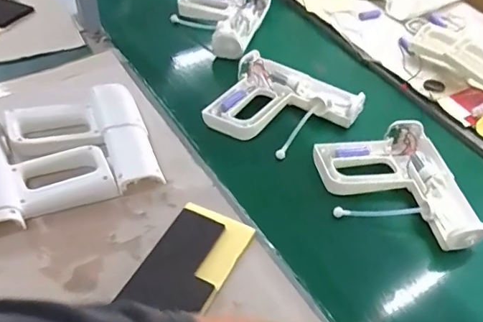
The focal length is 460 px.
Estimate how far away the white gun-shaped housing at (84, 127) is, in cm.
64.5
